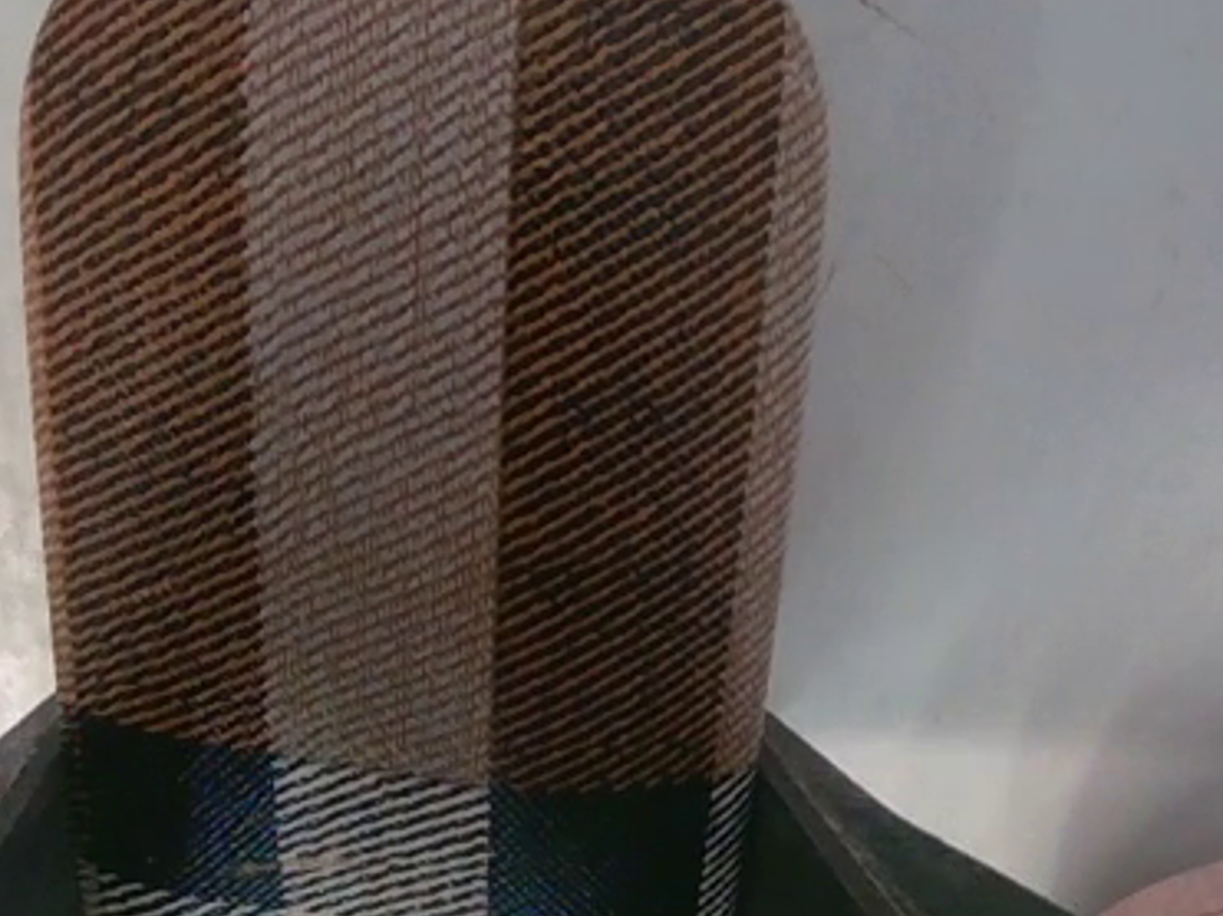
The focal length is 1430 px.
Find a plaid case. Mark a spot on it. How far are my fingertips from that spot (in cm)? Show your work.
Where the fingertips would meet: pixel (412, 725), depth ≈ 14.9 cm
Plaid case: pixel (430, 110), depth ≈ 9.3 cm
Forward = object depth - fingertip depth = 9.3 - 14.9 = -5.6 cm
Right of the fingertips ≈ 0.2 cm
Down from the fingertips ≈ -4.7 cm
Total distance = √(forward² + right² + down²) = √((-5.6)² + 0.2² + (-4.7)²) = 7.3 cm
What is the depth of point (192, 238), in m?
0.099
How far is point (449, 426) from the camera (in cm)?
9.9
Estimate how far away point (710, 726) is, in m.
0.108
